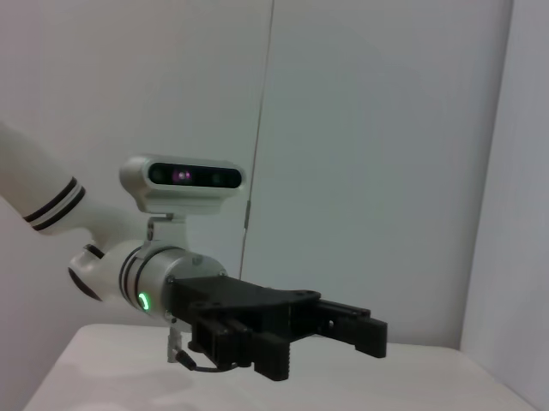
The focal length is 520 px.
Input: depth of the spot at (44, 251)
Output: I'd say 0.716 metres.
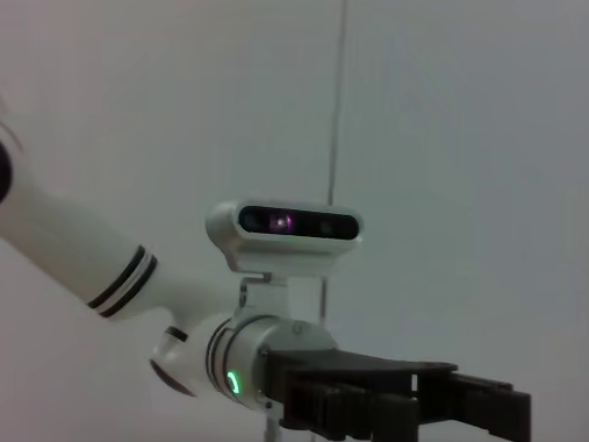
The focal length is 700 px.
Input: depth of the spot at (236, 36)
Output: I'd say 0.764 metres.
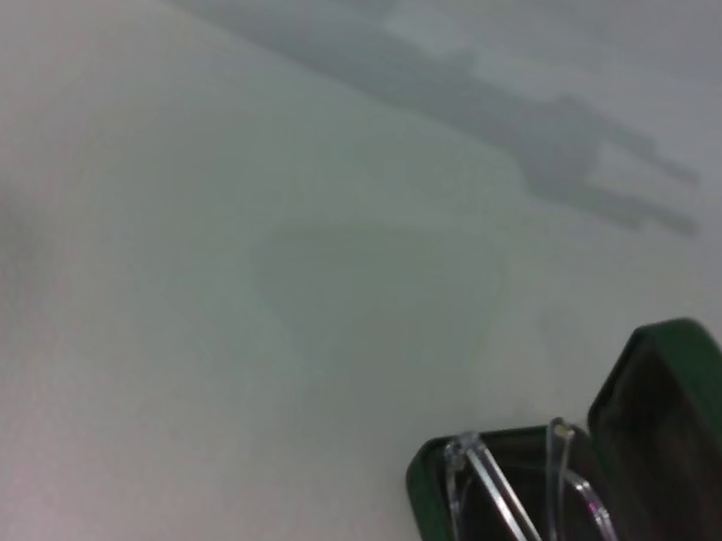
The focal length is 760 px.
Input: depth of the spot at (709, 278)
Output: I'd say 0.367 metres.
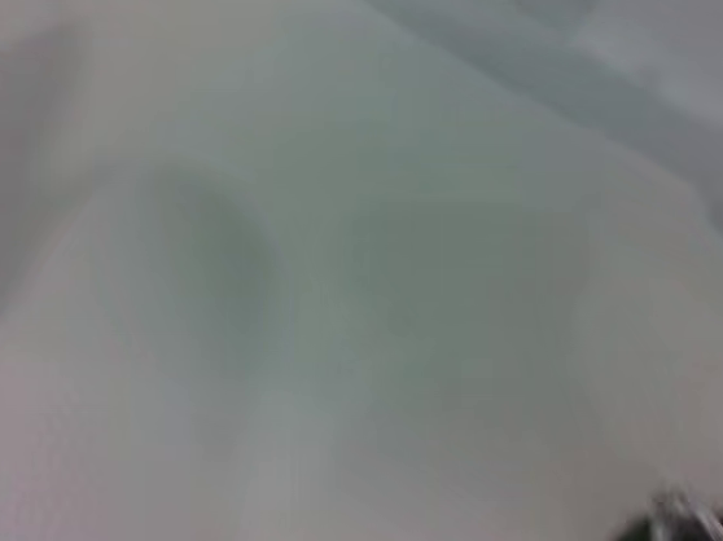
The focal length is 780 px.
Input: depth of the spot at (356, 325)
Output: I'd say 0.272 metres.
